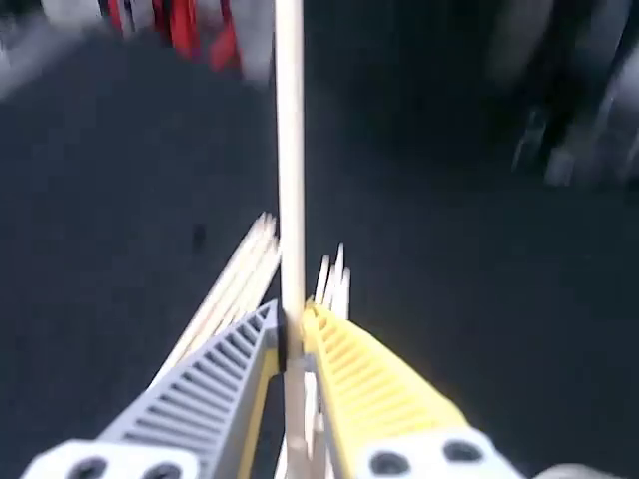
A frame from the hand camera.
depth of the point at 364,325: 334 mm
estimated depth of the point at 634,341: 337 mm
the point at 320,341 or the point at 429,284 in front: The point at 320,341
viewer distance to the point at 276,157: 428 mm
depth of the point at 221,174: 411 mm
